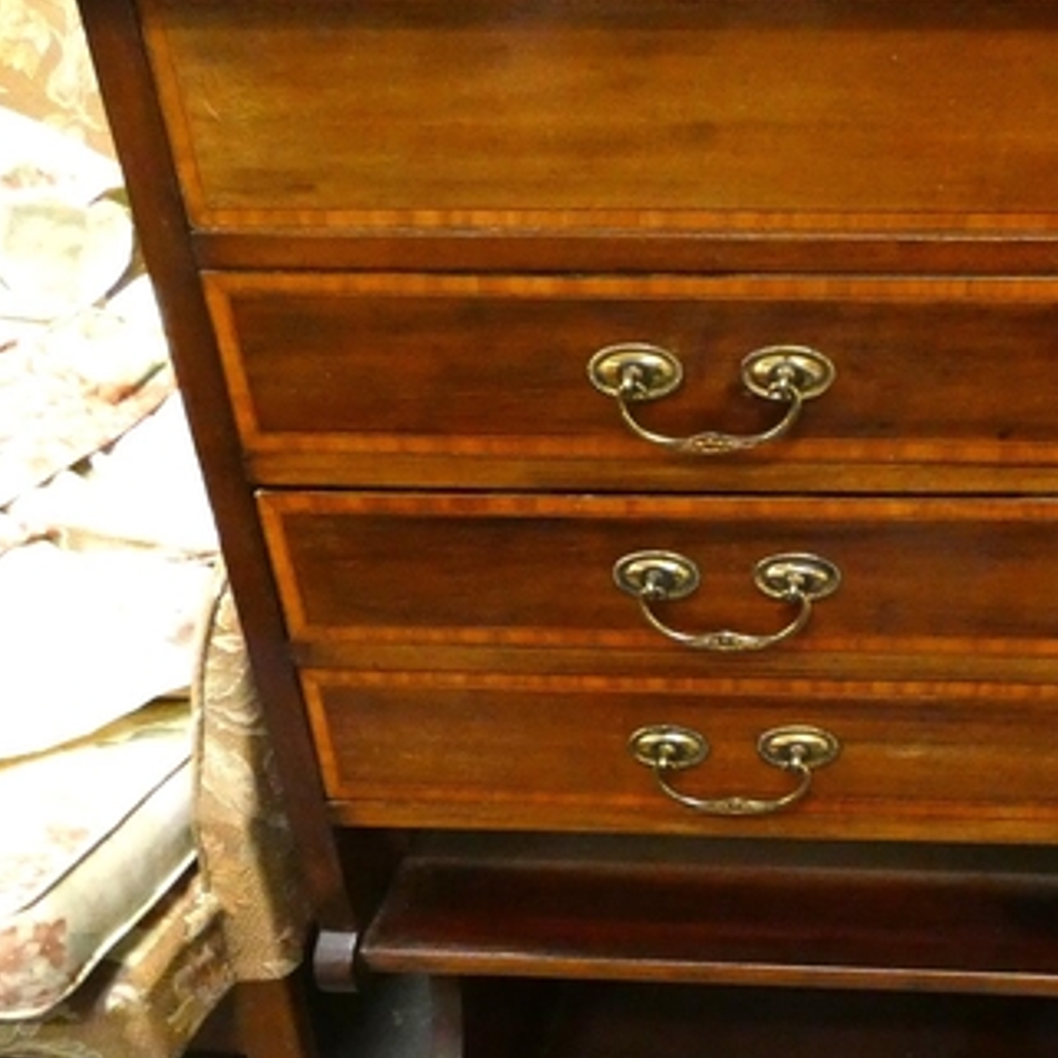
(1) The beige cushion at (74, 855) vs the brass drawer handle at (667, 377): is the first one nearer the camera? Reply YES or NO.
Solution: NO
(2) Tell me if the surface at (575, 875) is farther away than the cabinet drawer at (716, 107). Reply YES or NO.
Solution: YES
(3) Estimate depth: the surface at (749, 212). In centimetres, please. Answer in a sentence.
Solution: In this image, the depth of the surface at (749, 212) is roughly 105.0cm.
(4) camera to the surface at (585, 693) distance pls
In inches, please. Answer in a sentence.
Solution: The estimated depth of the surface at (585, 693) from the camera is 46.1in.
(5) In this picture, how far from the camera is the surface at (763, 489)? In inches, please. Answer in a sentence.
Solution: From the viewpoint of this photo, the surface at (763, 489) is 43.6in away.
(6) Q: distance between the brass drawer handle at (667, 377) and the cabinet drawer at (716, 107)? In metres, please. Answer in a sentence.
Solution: The brass drawer handle at (667, 377) and the cabinet drawer at (716, 107) are 0.116m apart.
